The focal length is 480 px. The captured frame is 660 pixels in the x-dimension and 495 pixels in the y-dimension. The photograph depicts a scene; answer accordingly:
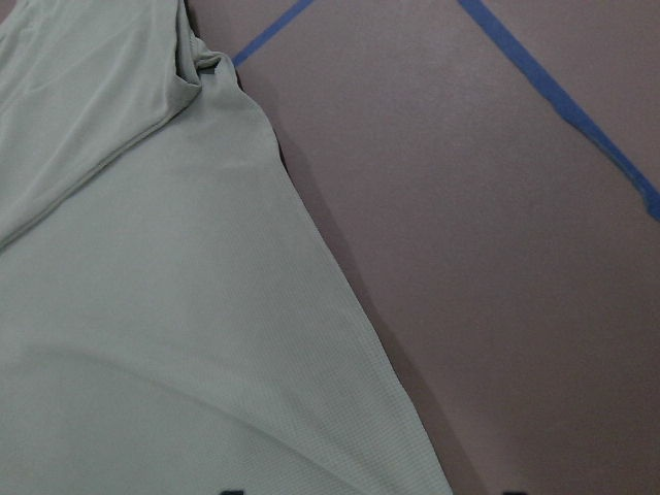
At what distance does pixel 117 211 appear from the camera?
38.3 centimetres

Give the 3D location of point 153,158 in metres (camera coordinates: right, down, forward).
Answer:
(-0.142, -0.070, 0.381)

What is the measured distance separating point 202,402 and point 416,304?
5.98 inches

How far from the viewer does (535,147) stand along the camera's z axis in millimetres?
255

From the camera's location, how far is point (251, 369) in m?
0.295

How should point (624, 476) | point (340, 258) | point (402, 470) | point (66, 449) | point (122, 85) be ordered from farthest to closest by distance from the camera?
point (122, 85) → point (66, 449) → point (340, 258) → point (402, 470) → point (624, 476)

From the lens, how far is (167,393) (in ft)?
1.047

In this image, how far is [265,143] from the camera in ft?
1.094

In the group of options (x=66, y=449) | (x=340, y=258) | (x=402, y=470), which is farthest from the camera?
(x=66, y=449)

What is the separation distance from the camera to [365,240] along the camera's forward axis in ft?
0.937

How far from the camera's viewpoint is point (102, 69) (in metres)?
0.440

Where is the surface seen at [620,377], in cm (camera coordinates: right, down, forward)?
(13.1, 6.0, 21.5)

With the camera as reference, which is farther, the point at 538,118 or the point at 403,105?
the point at 403,105

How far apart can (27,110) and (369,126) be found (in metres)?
0.377

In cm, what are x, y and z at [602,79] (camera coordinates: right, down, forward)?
(14.2, -8.7, 24.8)

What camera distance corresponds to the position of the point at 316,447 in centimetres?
26.5

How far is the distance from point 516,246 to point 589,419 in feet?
0.286

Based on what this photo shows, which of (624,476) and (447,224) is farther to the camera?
(447,224)

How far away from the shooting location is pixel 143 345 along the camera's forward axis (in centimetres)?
33.6

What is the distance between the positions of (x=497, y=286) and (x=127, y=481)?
0.269 meters

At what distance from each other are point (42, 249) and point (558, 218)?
403mm

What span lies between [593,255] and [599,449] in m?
0.089

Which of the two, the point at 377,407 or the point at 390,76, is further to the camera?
the point at 390,76
